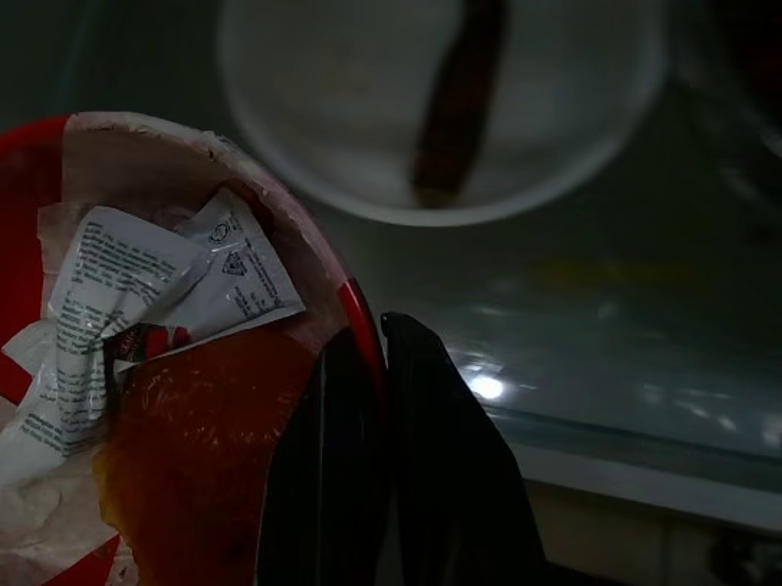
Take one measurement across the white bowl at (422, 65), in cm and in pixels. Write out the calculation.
Actual size ≈ 15.3 cm
Opposite edges: (222, 65), (664, 65)
Size in pixels = 664 − 222 = 442 px
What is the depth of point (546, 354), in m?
0.217
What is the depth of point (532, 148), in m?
0.222
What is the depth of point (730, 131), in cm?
17.4
